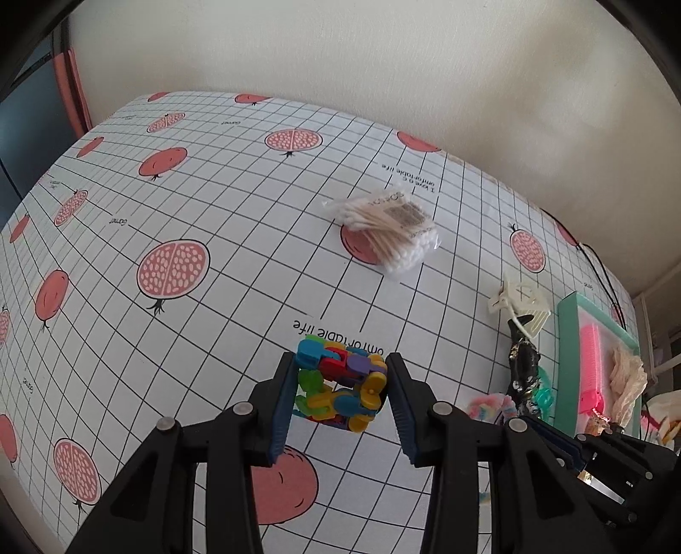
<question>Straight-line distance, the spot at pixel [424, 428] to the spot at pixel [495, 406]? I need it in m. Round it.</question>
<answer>0.09 metres</answer>
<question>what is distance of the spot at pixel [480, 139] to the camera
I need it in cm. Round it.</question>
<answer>33 centimetres</answer>
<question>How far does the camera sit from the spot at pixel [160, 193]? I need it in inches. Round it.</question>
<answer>9 inches</answer>
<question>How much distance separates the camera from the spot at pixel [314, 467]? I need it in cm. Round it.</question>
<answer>14 centimetres</answer>
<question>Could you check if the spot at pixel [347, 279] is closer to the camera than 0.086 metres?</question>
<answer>no</answer>
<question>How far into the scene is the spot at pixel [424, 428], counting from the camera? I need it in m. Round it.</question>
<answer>0.07 metres</answer>
